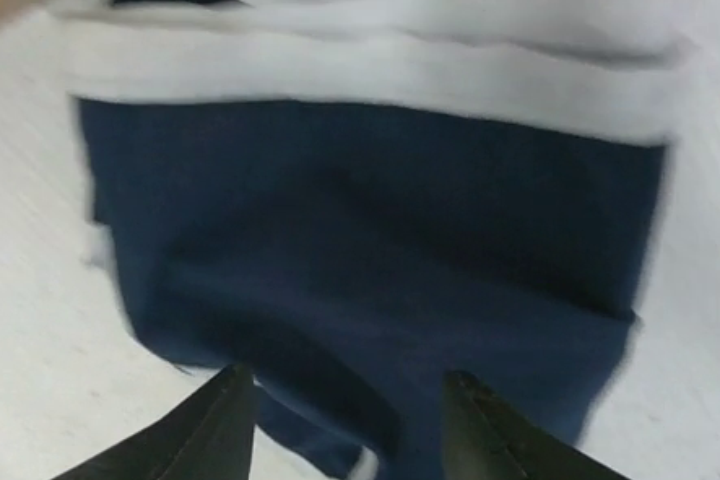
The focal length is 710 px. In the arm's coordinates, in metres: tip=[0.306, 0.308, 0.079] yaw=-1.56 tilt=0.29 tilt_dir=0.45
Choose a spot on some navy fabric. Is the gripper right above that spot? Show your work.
Navy fabric: at (366, 248)
Where the gripper would land: (369, 263)
Error right in the picture ≈ -0.001 m
Error up in the picture ≈ 0.004 m
Picture right, in the arm's axes = (cos(yaw), sin(yaw)) = (cos(-1.56), sin(-1.56)) = (0.011, -1.000)
Picture up, in the arm's axes = (-sin(yaw), cos(yaw)) = (1.000, 0.011)
Move = error right × picture right + error up × picture up = -0.001 × (0.011, -1.000) + 0.004 × (1.000, 0.011) = (0.004, 0.001) m
Goal = tip + move = (0.306, 0.308) + (0.004, 0.001) = (0.310, 0.309) m
Distance to move = √(0.004² + 0.001²) = 0.004 m
Lined up (within 0.02 m)? 0.004 < 0.02, so yes
